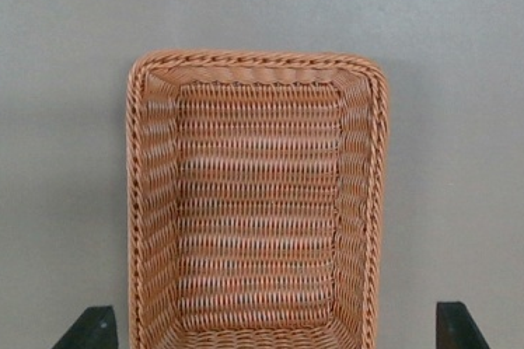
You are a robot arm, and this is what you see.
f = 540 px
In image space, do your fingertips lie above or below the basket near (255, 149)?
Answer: The fingertips appear below the basket near (255, 149) in the 2D image.
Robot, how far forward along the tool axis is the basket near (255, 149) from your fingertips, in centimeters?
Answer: Estimated 40.9 centimeters.
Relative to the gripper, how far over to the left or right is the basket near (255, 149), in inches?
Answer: Roughly 1.8 inches to the left.
